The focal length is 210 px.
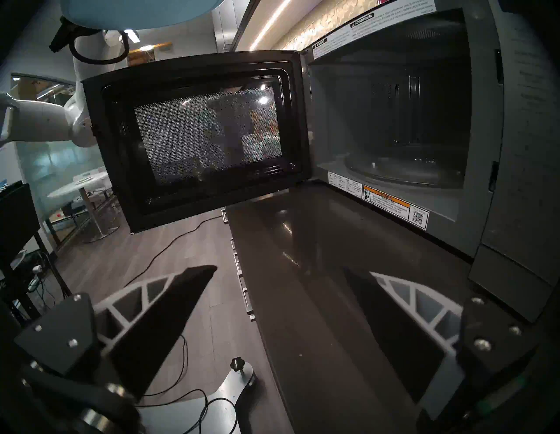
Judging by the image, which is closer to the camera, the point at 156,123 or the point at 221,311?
the point at 156,123

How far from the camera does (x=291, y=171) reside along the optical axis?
0.504 meters

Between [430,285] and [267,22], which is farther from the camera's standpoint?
[267,22]

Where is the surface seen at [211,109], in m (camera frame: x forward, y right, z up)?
(0.399, -0.127, 0.200)

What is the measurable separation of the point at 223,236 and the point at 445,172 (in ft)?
6.455

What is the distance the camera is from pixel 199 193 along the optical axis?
17.05 inches

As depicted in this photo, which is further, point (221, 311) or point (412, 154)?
point (221, 311)

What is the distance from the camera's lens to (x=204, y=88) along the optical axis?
37.9 cm

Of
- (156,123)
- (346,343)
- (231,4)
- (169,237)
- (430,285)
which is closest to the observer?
(346,343)

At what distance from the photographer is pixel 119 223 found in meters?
2.815

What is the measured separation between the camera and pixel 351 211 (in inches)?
14.83

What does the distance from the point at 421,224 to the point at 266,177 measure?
321 mm

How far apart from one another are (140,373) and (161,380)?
4.068ft

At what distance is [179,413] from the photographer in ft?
2.198

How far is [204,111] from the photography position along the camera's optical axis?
395 millimetres

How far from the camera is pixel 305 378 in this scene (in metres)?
0.146

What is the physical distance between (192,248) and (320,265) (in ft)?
6.317

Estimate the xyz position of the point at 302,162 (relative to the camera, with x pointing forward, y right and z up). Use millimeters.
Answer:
(510, 62, 119)

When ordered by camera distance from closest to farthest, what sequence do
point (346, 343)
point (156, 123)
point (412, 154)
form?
point (346, 343) < point (156, 123) < point (412, 154)

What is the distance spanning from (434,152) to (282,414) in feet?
3.411

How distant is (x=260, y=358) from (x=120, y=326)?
1.119m

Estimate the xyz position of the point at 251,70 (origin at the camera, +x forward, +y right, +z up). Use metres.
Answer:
(0.395, -0.051, 0.278)

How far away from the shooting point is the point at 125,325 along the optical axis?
62mm
